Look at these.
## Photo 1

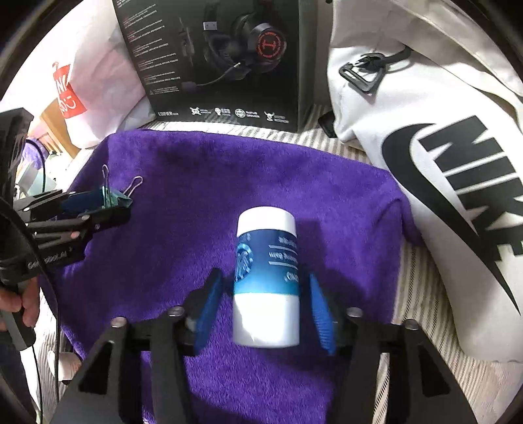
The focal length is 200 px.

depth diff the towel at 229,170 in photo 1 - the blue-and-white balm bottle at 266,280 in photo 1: 70 mm.
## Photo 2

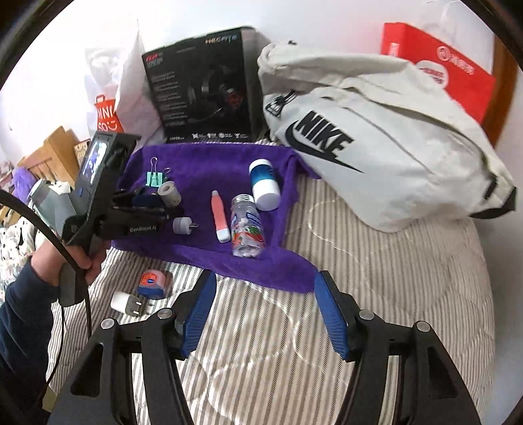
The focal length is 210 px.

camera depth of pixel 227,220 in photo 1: 150 mm.
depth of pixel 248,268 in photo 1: 98 mm.
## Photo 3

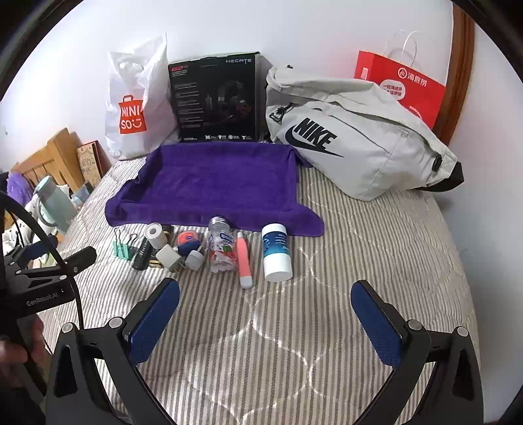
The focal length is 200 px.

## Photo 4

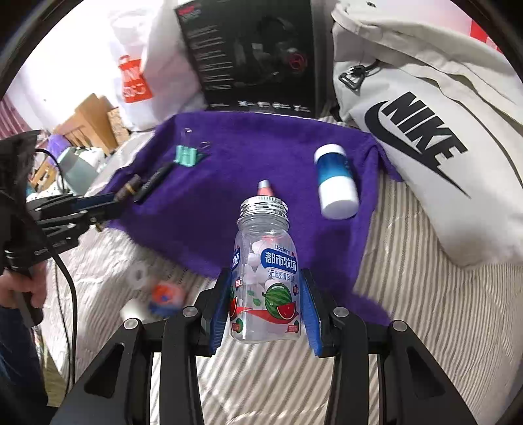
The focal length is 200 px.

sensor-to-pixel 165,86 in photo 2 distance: 320 mm.
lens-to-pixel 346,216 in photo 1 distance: 134 mm.
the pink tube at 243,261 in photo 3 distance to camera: 268 mm.
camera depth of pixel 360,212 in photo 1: 127 mm.
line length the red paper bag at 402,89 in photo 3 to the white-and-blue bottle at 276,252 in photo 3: 459 mm.
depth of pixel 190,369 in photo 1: 100 mm.
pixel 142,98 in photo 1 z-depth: 208 mm.
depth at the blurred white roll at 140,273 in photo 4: 172 mm.
